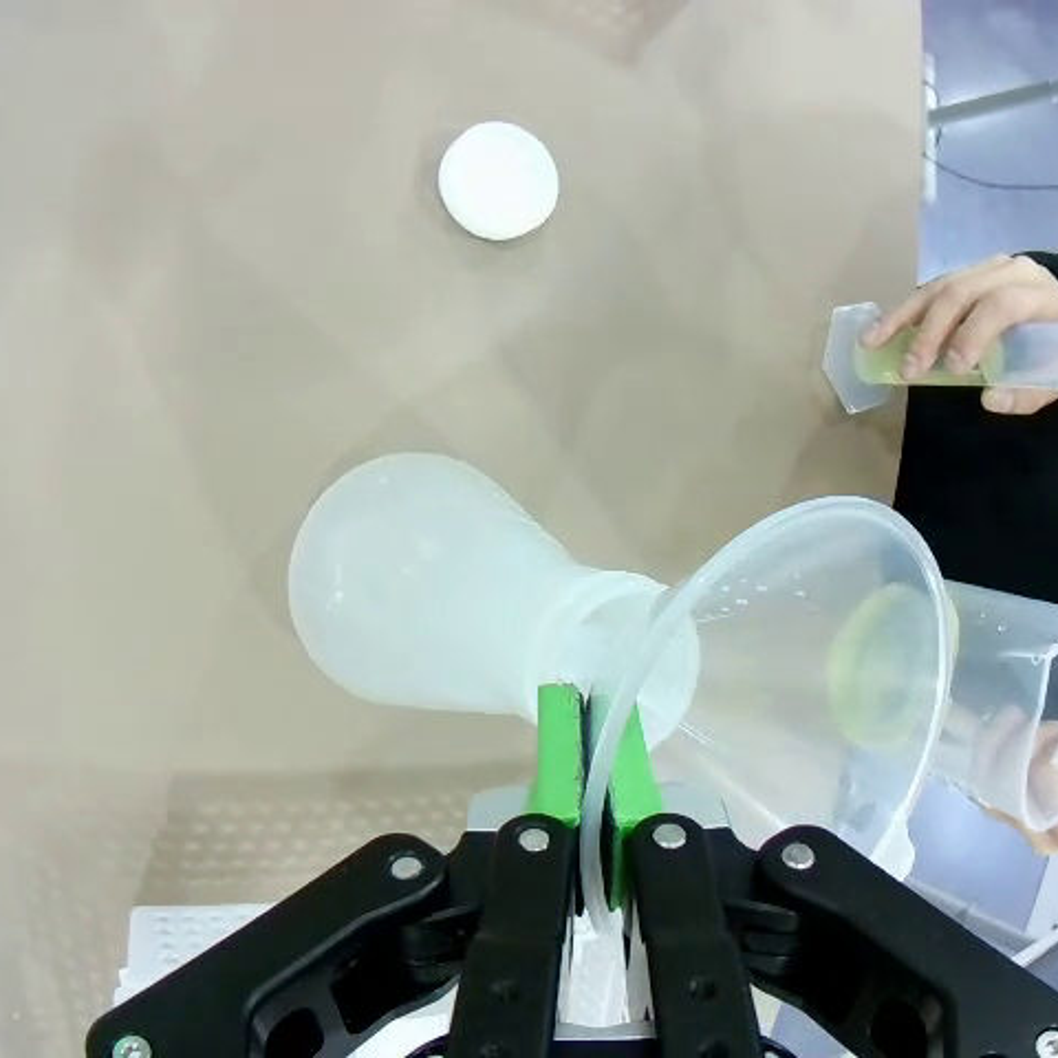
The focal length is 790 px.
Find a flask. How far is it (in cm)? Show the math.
Location: (428, 607)
Edge pixels: (393, 703), (517, 505)
Size in pixels = sqrt((517 - 393)^2 + (703 - 505)^2) = 234 px
Physical size: about 10.3 cm
Distance = focal length * physical size / size in pixels = 790 * 10.3 / 234 = 34.8 cm
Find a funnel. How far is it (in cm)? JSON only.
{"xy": [810, 640], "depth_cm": 16.7}
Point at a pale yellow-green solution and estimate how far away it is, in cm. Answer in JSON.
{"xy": [871, 664], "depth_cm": 16.4}
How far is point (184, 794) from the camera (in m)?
0.29
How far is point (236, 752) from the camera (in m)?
0.30
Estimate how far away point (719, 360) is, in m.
0.41
